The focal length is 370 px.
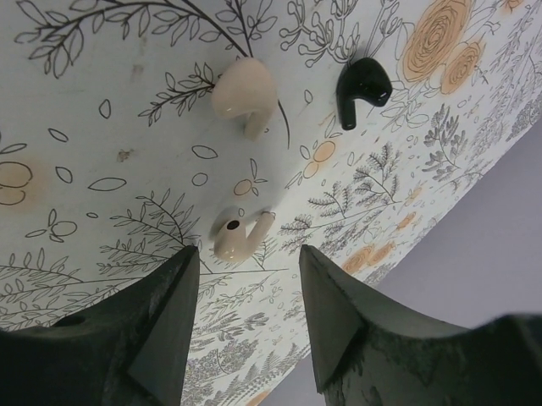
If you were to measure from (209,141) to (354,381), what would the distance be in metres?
0.080

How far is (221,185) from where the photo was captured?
135 millimetres

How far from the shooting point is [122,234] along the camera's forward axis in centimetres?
12.0

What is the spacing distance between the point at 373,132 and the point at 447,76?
49mm

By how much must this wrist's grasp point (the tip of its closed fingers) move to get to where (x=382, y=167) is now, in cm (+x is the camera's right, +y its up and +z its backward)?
(7.1, 4.0, -6.0)

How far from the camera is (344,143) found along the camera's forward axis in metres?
0.168

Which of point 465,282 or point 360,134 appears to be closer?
point 360,134

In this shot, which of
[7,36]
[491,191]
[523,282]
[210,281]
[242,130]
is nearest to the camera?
[7,36]

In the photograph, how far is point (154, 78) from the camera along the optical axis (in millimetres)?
92

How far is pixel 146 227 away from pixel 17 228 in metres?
0.039

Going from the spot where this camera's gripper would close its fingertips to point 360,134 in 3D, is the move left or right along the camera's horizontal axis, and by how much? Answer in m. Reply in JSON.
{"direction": "right", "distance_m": 0.050}

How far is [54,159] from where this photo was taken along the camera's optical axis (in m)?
0.089

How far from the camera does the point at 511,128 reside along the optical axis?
12.24 inches

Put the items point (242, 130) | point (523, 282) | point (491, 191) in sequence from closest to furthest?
1. point (242, 130)
2. point (523, 282)
3. point (491, 191)

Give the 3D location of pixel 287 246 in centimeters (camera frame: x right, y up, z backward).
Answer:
(0.9, -2.4, -20.3)

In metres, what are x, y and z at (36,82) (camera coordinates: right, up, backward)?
(-0.050, 0.026, -0.075)

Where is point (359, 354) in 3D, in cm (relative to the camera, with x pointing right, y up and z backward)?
(1.6, -2.8, -6.8)

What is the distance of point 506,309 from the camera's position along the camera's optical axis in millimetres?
358

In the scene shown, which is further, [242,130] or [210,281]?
[210,281]

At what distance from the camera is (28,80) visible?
74mm

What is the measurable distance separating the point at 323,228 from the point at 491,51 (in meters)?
0.128

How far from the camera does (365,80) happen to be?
129mm

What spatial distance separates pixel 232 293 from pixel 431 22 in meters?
0.157

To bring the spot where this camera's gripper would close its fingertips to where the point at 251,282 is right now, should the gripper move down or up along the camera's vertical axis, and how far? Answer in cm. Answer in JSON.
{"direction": "down", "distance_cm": 2.4}

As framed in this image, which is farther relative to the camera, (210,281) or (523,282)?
(523,282)

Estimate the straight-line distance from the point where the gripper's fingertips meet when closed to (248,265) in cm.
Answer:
4.3

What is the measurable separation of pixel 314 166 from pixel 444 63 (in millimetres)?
79
